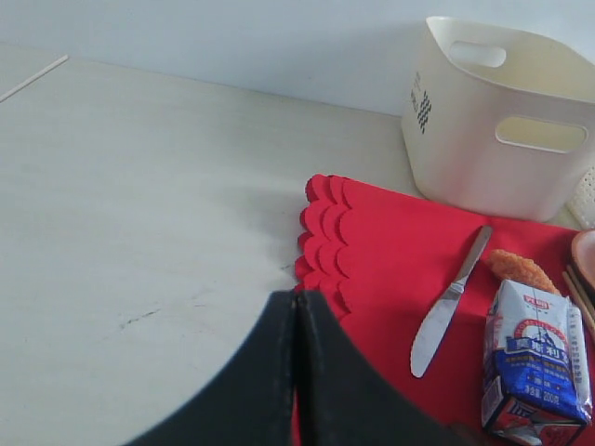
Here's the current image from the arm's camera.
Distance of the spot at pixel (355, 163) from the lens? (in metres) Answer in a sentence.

Seen from the camera, the spot at pixel (355, 163) lies at a depth of 0.551m.

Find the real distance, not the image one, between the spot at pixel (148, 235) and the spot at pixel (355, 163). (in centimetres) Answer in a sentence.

The real-world distance between the spot at pixel (148, 235) and the spot at pixel (355, 163) is approximately 26.3cm.

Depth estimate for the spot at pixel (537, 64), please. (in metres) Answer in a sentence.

From the viewpoint of this photo, the spot at pixel (537, 64) is 0.601m away.

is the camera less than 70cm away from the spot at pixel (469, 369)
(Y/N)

Y

